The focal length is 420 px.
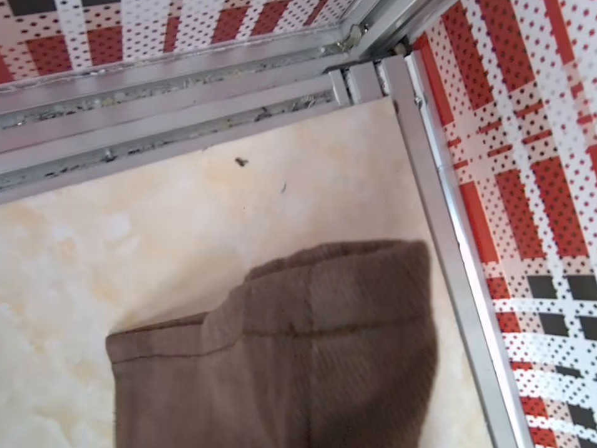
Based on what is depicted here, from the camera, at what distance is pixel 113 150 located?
269mm

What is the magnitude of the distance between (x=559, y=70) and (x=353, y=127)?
5.09 inches

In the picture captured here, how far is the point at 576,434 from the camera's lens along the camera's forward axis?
0.331m

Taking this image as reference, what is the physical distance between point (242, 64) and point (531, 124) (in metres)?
0.210

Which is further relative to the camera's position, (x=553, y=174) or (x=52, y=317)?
(x=553, y=174)

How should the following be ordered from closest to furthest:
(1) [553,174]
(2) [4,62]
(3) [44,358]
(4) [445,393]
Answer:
(3) [44,358], (2) [4,62], (1) [553,174], (4) [445,393]

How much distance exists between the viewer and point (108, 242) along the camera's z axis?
0.782ft

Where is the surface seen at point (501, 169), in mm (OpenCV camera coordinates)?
(155, -37, 320)

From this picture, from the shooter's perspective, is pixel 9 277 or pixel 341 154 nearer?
pixel 9 277

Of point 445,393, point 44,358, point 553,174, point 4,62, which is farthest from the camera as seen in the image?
point 445,393

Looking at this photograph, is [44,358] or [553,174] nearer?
[44,358]

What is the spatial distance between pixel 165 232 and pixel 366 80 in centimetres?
18.9

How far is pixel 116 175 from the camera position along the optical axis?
0.245 m

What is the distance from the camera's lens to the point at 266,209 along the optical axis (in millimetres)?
274

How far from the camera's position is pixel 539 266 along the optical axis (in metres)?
0.316

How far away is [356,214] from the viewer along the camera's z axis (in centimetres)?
29.8

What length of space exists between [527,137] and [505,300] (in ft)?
0.443

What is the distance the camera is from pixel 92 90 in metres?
0.293

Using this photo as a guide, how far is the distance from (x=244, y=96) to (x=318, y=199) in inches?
3.23

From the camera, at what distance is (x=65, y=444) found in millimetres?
217

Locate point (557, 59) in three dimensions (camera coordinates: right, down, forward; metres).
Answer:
(0.157, -0.091, 0.260)

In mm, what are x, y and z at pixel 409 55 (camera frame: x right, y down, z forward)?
(91, -126, 357)

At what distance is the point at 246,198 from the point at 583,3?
0.215 m
